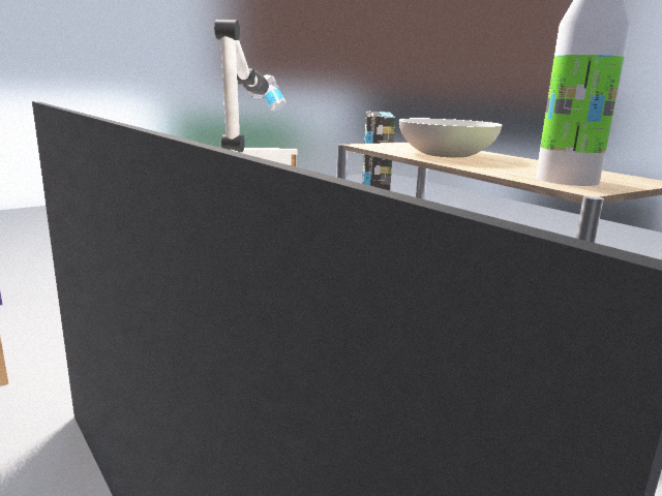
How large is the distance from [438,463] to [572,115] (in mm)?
433

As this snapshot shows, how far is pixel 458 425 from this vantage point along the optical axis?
398mm

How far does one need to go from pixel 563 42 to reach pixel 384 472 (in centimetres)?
52.0

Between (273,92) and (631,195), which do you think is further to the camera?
(273,92)

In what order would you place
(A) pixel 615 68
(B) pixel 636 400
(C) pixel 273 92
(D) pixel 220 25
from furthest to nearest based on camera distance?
(C) pixel 273 92, (D) pixel 220 25, (A) pixel 615 68, (B) pixel 636 400

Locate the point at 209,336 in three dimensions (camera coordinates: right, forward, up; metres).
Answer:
(-0.179, 0.765, -0.130)

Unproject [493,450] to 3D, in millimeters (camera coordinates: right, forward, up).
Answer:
(118, 375, -146)

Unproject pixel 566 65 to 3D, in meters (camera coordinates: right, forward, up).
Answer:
(0.276, 0.610, 0.214)

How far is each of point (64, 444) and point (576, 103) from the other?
1888 millimetres

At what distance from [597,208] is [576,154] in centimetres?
9.5

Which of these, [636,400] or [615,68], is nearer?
[636,400]

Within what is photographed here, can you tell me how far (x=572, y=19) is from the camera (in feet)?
1.962

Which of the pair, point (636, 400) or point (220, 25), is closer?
point (636, 400)

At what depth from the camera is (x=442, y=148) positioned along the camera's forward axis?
0.817 m

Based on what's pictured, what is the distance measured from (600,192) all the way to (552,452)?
364 mm

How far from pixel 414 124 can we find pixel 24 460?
1.704 m

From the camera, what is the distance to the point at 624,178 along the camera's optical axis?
703 millimetres

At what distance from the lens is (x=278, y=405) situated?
2.058 ft

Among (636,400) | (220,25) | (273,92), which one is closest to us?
(636,400)

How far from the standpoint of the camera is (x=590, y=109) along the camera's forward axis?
23.89 inches

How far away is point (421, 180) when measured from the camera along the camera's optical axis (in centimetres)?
108.9

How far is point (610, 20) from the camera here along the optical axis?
1.896 ft

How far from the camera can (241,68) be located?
1.620 meters
